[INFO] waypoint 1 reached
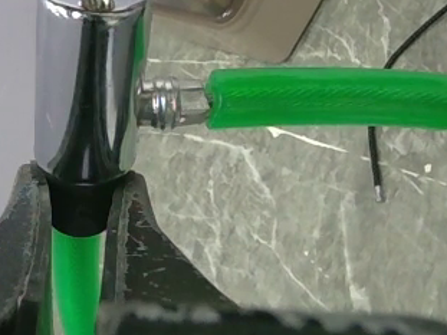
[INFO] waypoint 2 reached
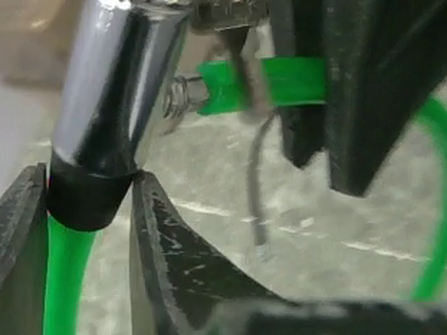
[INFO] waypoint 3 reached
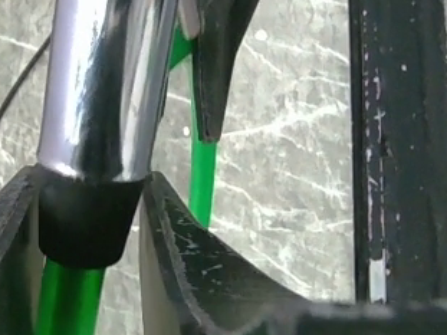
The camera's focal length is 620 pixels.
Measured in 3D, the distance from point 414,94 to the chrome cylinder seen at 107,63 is 17 in.
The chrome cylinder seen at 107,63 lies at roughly 4 in from the camera.
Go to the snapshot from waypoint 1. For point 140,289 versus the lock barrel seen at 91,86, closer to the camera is point 140,289.
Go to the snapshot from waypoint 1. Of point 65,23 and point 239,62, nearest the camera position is point 65,23.
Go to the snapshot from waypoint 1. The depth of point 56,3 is 4 in.
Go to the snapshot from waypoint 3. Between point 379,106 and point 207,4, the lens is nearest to point 207,4.
